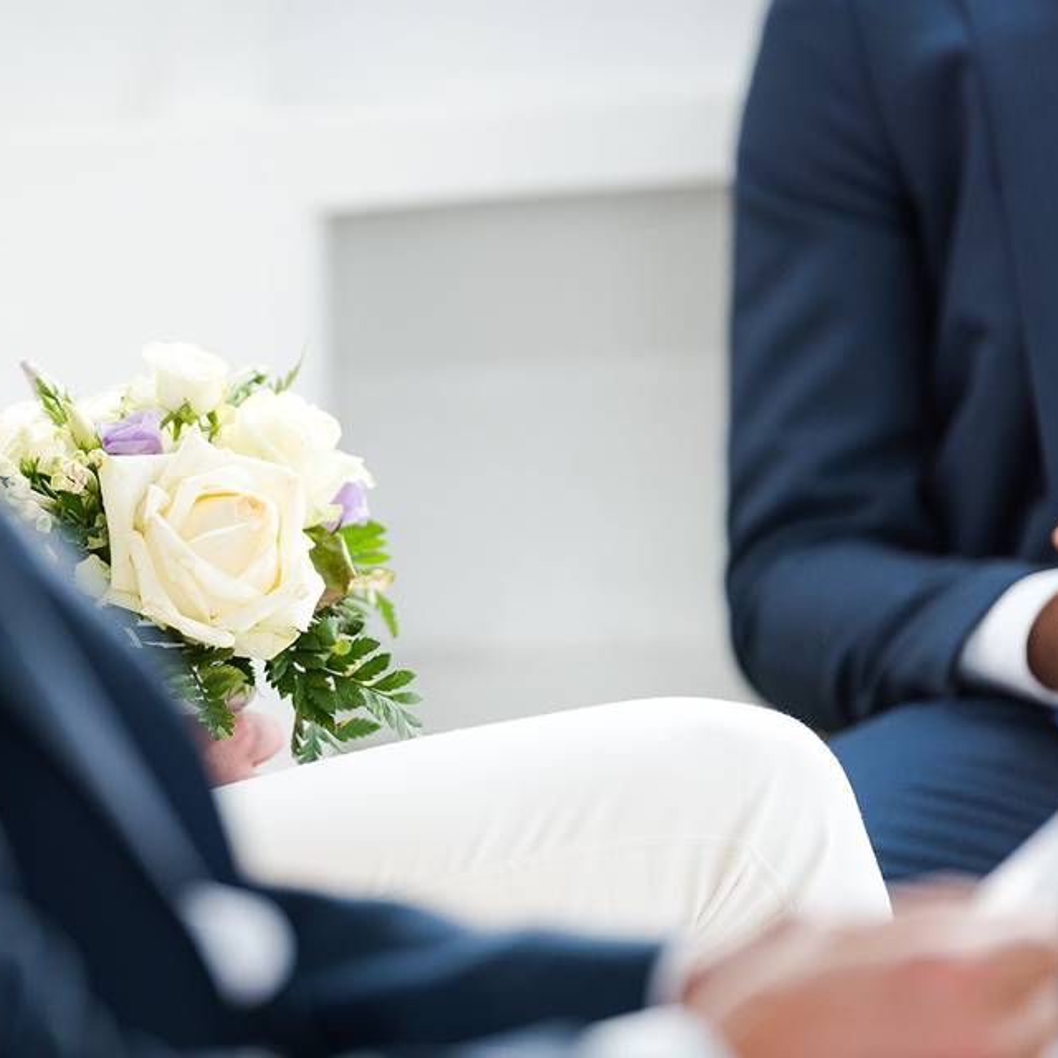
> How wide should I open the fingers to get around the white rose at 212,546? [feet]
Probably around 0.3 feet.
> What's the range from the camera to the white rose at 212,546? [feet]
Looks like 4.8 feet.
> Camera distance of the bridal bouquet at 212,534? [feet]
Roughly 4.8 feet.
